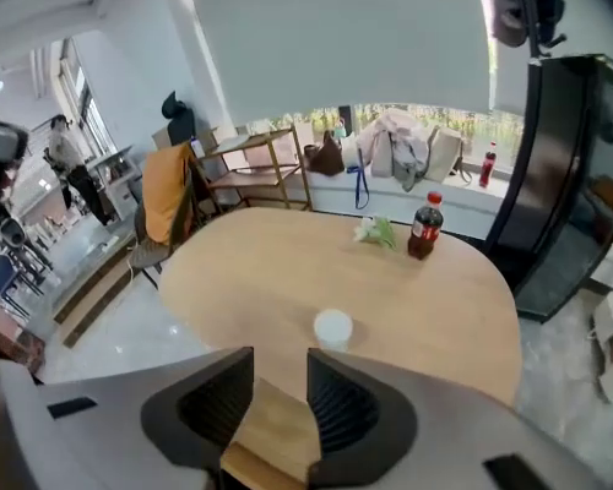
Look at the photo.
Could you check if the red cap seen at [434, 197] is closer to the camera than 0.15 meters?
No.
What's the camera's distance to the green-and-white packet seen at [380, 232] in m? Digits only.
0.468
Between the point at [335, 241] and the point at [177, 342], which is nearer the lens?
point at [335, 241]
